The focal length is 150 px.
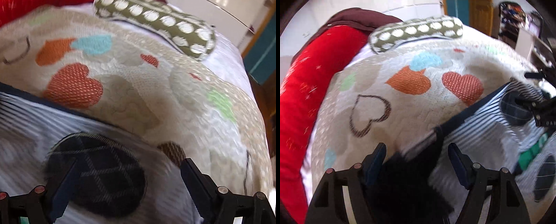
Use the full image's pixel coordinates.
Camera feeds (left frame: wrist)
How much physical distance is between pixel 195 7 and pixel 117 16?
1.457 metres

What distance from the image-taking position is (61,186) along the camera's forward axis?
0.227ft

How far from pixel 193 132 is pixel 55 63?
0.238 meters

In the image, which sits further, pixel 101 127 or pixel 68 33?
pixel 68 33

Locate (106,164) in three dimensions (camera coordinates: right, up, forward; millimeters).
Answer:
(-31, -52, 137)

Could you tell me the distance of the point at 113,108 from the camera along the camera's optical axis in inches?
7.34

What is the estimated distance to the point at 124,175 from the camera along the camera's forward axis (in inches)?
5.34

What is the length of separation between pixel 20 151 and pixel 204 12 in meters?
1.872

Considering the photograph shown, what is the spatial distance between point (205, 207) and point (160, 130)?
126 millimetres

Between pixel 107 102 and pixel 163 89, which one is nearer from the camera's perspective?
pixel 107 102

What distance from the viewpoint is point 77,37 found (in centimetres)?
26.8

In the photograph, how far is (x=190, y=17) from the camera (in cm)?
32.0

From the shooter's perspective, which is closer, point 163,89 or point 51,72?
point 51,72

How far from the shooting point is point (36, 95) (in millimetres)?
163

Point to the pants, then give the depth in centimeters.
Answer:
[21,127], 13.0 centimeters

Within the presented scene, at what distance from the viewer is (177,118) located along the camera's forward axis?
0.677 feet

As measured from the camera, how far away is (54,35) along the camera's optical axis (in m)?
0.260

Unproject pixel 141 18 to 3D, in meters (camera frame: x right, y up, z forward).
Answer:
(0.014, 0.264, 0.353)
